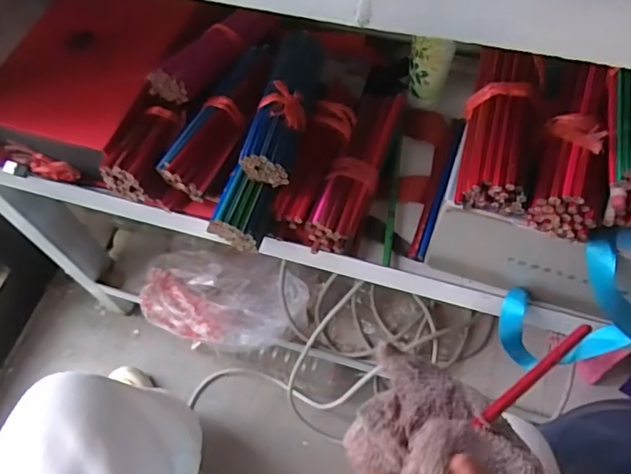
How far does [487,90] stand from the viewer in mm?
427

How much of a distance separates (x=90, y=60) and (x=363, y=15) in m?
0.435

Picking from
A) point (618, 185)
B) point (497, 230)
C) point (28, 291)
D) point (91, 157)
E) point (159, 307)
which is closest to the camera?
point (618, 185)

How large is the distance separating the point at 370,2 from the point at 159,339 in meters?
0.857

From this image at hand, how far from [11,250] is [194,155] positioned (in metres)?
0.595

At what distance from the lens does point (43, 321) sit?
101.5 centimetres

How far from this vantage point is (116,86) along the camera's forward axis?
600 millimetres

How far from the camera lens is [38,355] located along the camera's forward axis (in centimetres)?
98.0

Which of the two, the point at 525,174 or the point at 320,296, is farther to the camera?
the point at 320,296

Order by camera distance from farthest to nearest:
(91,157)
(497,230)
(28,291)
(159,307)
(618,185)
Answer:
1. (28,291)
2. (159,307)
3. (91,157)
4. (497,230)
5. (618,185)

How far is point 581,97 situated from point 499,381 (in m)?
0.507

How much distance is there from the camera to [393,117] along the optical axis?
1.808 ft

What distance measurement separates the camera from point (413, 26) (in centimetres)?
26.1

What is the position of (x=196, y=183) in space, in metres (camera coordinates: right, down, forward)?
(-0.112, -0.050, 0.505)

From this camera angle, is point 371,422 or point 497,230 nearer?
point 371,422

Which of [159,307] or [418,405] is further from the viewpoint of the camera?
[159,307]

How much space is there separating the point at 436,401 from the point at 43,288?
931 millimetres

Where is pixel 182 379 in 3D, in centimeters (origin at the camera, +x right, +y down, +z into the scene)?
(-24.0, 25.8, 96.9)

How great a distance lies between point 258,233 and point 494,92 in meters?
0.235

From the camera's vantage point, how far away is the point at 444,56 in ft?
1.795

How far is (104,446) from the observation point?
16.98 inches

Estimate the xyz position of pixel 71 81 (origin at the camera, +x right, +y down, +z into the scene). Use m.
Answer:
(-0.265, -0.169, 0.582)

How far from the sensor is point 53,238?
0.757 m
